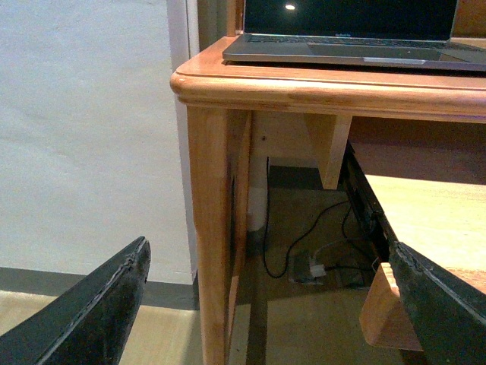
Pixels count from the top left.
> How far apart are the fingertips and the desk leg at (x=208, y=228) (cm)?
Roughly 24.8 cm.
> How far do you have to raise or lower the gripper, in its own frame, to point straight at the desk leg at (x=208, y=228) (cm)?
Down by 14.3 cm.
